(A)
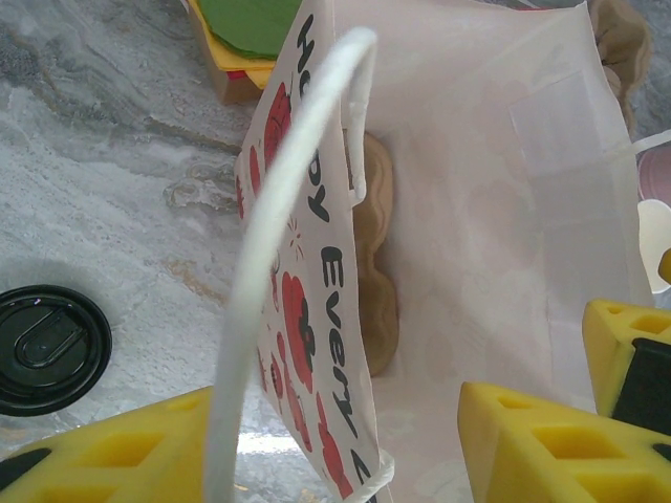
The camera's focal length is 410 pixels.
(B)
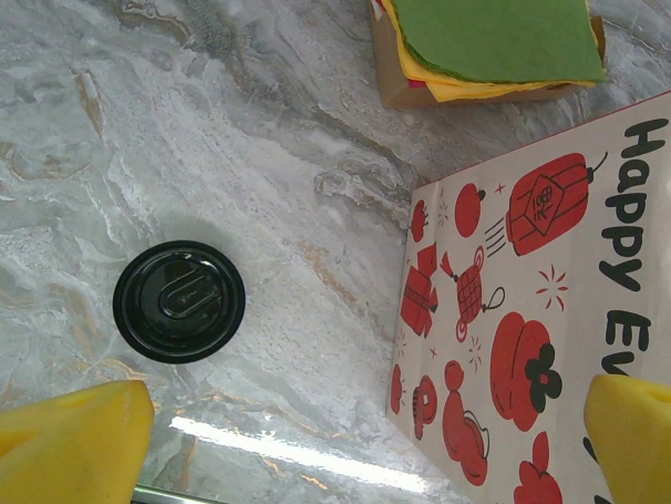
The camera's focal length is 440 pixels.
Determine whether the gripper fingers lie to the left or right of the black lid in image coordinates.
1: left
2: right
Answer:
2: right
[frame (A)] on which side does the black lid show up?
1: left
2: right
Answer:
1: left
